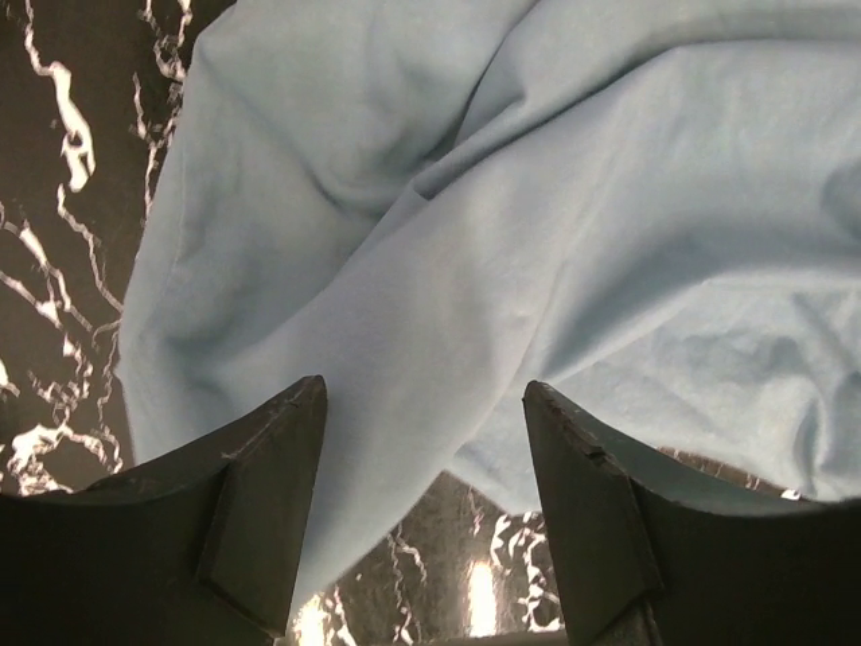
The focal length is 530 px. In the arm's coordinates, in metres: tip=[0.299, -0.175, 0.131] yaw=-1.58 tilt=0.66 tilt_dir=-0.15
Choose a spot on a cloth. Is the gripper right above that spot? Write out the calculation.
Cloth: pixel (437, 205)
Going straight down, the gripper lands at: (413, 349)
Offset right in the image ≈ 0.010 m
Offset up in the image ≈ 0.054 m
Image right, in the arm's axes = (cos(yaw), sin(yaw)) = (cos(-1.58), sin(-1.58)) = (-0.009, -1.000)
Image up, in the arm's axes = (-sin(yaw), cos(yaw)) = (1.000, -0.009)
Move = offset right * image right + offset up * image up = 0.010 * (-0.009, -1.000) + 0.054 * (1.000, -0.009) = (0.054, -0.010) m
Goal = tip + move = (0.299, -0.175) + (0.054, -0.010) = (0.353, -0.185) m
Length of the move = sqrt(0.054^2 + (-0.010)^2) = 0.055 m
Lined up (within 0.02 m)? 0.055 >= 0.02, so no
